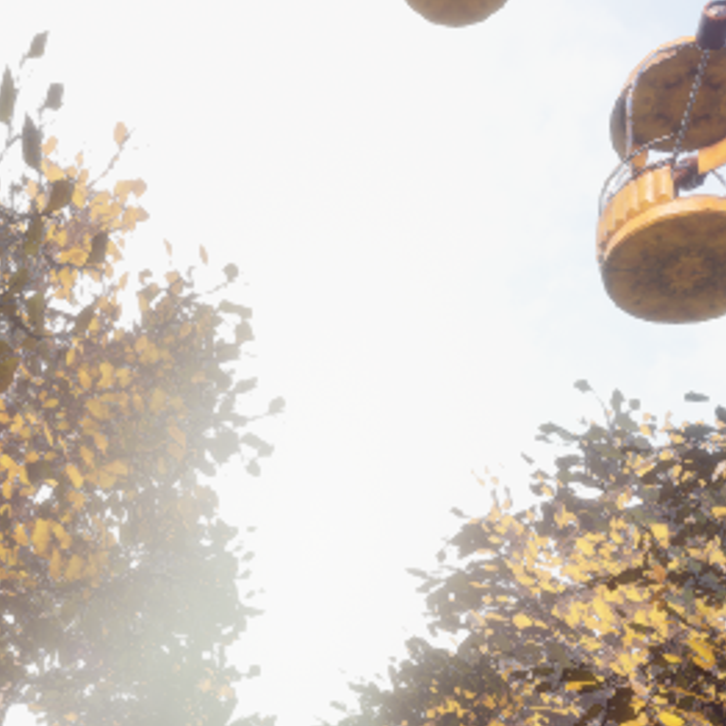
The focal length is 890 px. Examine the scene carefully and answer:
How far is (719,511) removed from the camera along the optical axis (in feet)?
67.2

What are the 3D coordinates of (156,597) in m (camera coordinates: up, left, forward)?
(-9.78, 8.49, 34.60)

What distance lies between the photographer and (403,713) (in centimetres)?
2203

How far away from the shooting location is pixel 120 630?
3340 centimetres

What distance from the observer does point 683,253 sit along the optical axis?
9.18m

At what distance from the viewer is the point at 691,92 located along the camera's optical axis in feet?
34.6

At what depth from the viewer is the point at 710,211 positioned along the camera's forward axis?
8.74 meters

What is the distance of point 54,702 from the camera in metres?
43.7

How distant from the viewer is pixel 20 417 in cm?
2650

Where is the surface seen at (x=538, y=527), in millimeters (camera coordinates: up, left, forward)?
(-13554, -13608, 68909)

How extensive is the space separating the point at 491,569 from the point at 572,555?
5.67 m

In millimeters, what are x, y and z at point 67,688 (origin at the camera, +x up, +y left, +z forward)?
(-18541, 16708, 46436)

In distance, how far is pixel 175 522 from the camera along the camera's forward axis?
29.9 m
